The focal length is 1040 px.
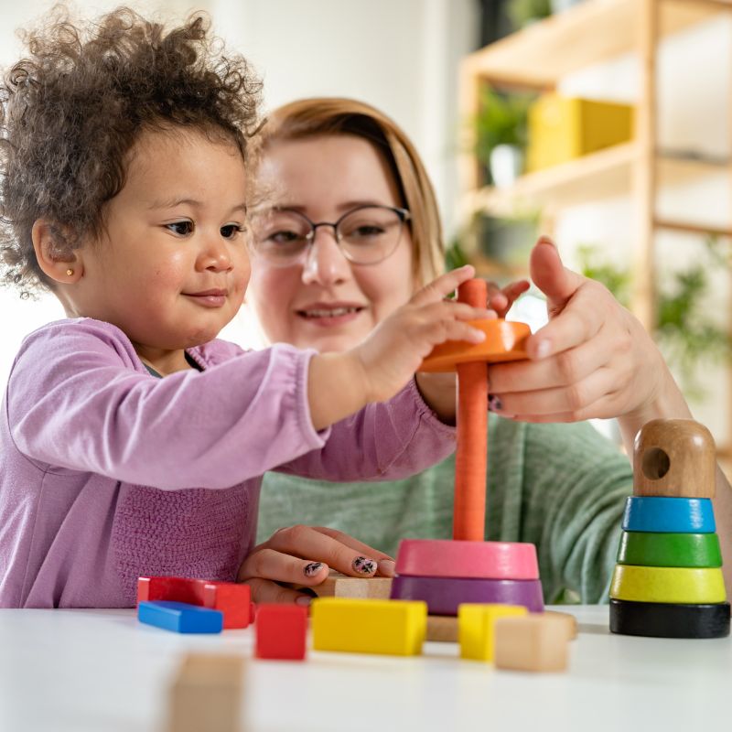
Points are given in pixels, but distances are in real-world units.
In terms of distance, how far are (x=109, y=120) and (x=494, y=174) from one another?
8.89 ft

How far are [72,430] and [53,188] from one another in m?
0.34

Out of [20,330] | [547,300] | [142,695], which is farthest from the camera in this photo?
[20,330]

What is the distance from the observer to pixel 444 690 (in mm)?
515

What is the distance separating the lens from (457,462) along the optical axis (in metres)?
0.75

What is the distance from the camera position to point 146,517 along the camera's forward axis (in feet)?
3.14

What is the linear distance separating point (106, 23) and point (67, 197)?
10.9 inches

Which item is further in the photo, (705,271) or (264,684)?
(705,271)

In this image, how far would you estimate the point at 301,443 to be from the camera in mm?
714

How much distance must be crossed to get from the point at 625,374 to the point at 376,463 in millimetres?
297

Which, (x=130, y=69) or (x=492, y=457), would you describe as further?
(x=492, y=457)

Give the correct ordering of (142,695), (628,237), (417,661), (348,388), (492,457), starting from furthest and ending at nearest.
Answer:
(628,237) → (492,457) → (348,388) → (417,661) → (142,695)

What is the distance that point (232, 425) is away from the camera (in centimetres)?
72

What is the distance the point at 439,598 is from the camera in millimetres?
686

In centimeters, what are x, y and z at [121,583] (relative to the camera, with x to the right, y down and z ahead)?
(-23, 20, 96)

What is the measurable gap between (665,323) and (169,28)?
1.94 metres

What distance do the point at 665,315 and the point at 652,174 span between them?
39 cm

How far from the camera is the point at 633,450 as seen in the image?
802mm

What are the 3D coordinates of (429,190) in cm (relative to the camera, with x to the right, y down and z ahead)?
(10, -28, 167)

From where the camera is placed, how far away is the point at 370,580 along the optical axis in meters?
0.81

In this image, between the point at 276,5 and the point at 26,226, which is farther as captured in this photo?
the point at 276,5

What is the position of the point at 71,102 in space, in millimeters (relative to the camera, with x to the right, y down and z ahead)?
(-291, -260, 1028)

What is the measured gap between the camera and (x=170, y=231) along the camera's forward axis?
3.23 feet
